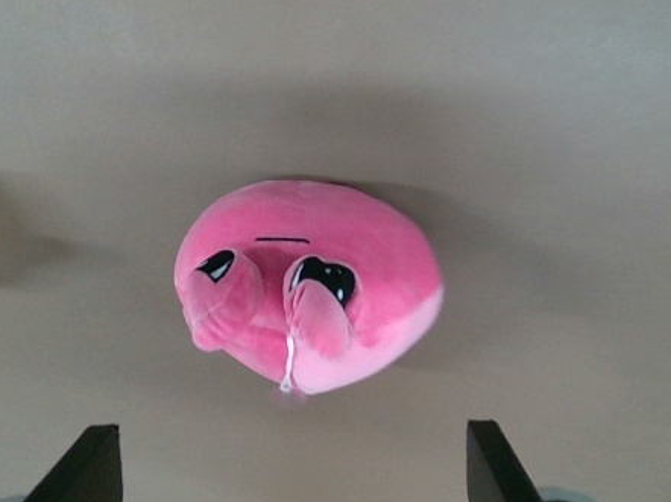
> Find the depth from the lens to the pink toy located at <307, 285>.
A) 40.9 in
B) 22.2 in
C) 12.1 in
C
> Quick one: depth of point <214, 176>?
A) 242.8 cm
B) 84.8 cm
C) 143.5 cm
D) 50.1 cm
D
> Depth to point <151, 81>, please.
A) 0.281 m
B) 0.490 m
B
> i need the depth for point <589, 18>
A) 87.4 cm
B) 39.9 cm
B
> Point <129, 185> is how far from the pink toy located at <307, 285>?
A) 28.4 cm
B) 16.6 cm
A
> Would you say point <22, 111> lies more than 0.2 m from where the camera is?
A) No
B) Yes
B
